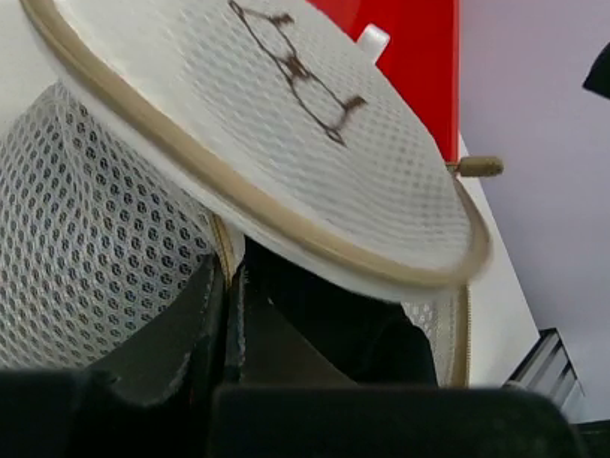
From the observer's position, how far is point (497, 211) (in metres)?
0.80

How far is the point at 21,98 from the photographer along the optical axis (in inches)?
11.20

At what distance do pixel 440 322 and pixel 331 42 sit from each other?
106 mm

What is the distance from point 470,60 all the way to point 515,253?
26.0 centimetres

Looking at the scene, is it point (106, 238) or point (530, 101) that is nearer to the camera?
point (106, 238)

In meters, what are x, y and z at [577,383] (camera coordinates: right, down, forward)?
(0.349, 0.198, 0.791)

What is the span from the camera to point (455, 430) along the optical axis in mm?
33

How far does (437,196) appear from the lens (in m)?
0.18

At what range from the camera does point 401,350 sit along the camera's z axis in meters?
0.19

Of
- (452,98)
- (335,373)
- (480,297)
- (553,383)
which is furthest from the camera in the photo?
(553,383)

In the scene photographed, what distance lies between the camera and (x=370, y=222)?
0.472 feet

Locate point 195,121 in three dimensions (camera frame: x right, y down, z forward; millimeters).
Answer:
(-23, -22, 119)

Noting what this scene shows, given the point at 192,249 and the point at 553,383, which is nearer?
the point at 192,249

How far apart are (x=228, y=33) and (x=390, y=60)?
1.686 ft

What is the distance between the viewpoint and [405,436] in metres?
0.03

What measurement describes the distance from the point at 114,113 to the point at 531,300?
2.526 ft

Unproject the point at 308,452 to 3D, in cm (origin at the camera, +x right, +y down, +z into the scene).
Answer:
(0.0, 1.2, 3.2)

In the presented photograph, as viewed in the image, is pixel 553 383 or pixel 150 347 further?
pixel 553 383

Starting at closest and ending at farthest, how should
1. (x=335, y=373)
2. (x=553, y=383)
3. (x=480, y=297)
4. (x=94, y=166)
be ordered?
(x=335, y=373), (x=94, y=166), (x=480, y=297), (x=553, y=383)

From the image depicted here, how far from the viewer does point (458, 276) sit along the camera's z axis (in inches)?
5.98

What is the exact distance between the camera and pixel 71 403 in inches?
1.35

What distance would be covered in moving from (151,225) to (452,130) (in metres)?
0.41

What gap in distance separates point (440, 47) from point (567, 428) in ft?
2.02
